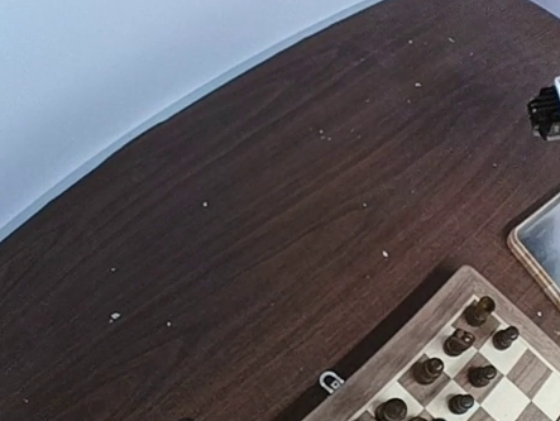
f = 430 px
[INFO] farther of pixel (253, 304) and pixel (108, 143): pixel (108, 143)
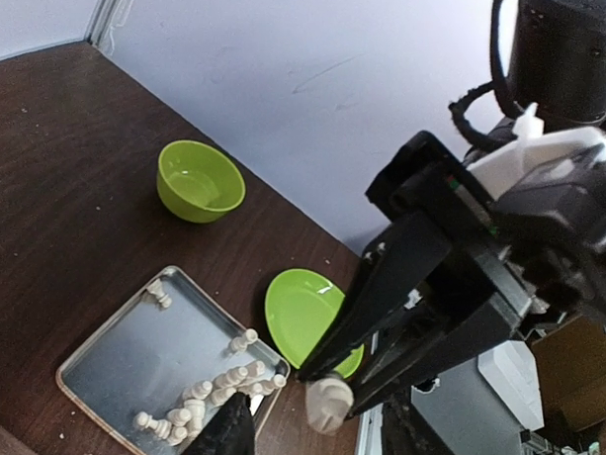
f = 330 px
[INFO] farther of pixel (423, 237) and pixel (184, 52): pixel (184, 52)
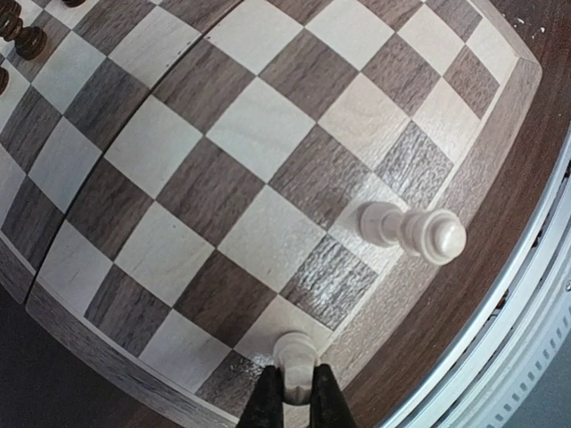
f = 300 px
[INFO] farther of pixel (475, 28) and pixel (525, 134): pixel (525, 134)
